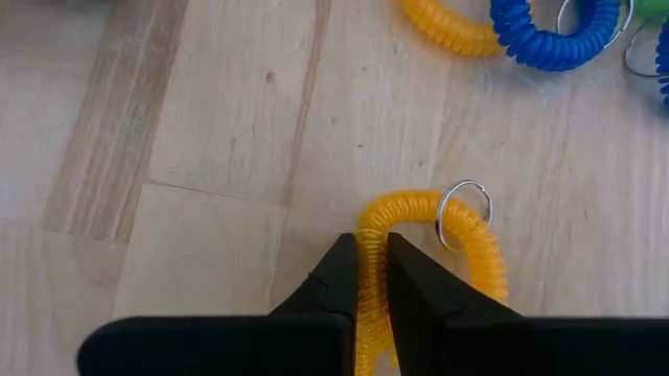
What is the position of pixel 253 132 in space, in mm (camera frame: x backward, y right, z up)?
(-112, -27, 19)

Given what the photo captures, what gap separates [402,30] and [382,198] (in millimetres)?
62

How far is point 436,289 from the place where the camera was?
0.222ft

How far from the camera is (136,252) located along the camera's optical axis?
0.107 m

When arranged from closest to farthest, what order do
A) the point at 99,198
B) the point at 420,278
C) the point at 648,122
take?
the point at 420,278
the point at 99,198
the point at 648,122

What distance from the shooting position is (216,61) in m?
0.113

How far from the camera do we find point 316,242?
112 mm

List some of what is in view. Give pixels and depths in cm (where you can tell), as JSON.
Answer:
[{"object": "yellow spring keychain", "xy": [459, 245], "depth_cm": 11.1}, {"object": "metal ring", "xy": [463, 213]}, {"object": "yellow coil", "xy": [372, 239], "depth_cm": 10.3}]

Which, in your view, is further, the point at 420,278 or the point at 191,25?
the point at 191,25

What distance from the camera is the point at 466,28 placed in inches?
4.42

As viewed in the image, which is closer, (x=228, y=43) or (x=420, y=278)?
(x=420, y=278)

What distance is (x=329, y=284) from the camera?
0.230 ft

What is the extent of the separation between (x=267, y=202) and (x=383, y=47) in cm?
6.8

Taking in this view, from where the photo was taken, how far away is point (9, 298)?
0.338 ft

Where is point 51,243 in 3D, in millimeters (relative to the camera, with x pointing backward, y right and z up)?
(-105, -90, -17)

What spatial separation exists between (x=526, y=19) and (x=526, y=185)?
0.181ft

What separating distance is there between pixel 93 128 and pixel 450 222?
0.119 meters

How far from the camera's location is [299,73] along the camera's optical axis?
116 millimetres
